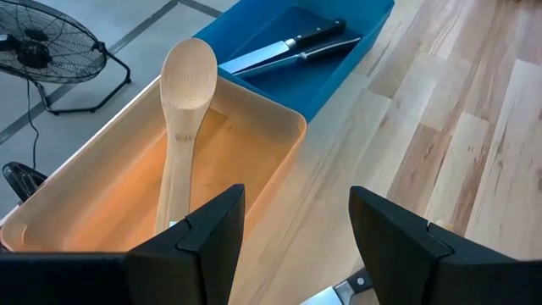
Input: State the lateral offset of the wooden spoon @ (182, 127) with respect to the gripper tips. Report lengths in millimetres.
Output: left 109 mm
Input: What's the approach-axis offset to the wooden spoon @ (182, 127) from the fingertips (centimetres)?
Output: approximately 19.3 cm
